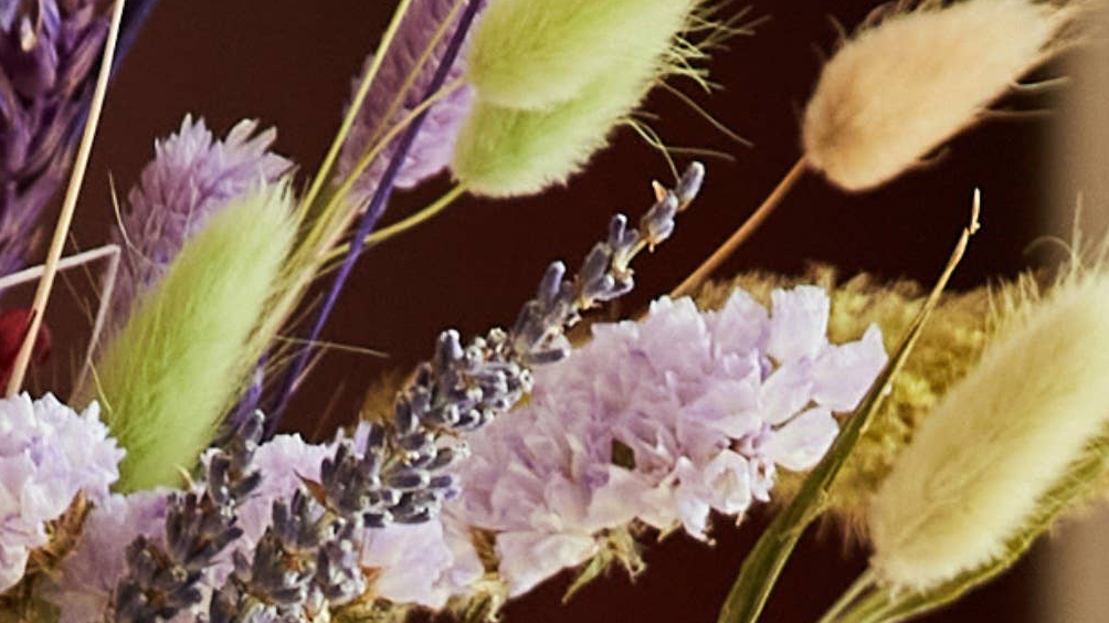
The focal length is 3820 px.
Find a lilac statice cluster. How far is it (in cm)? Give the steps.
Position in the image: (663, 428)
Edge pixels: (464, 520), (875, 330)
Size in the image = √((875 − 464)² + (520 − 330)²) = 453 px
Physical size ≈ 4.5 cm
Distance = focal length × physical size ÷ size in the image = 3820 × 4.5 ÷ 453 = 37.9 cm
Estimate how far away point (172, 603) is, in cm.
37.0
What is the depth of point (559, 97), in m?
0.400
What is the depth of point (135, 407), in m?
0.401
